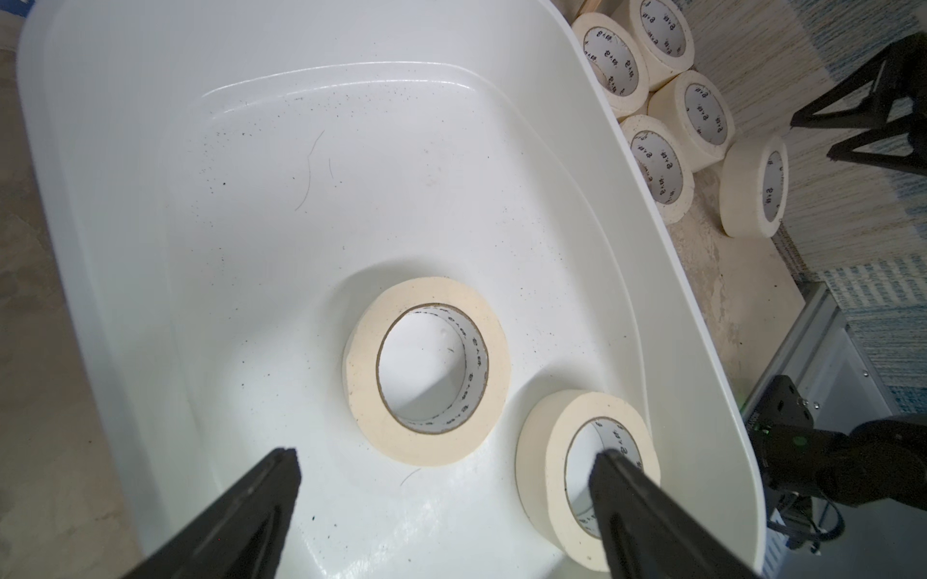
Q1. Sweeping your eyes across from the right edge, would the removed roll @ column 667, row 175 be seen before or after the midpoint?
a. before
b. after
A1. a. before

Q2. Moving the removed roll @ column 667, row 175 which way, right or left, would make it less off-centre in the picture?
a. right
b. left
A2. b. left

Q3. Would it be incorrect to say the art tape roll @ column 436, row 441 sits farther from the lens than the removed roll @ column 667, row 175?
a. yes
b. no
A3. a. yes

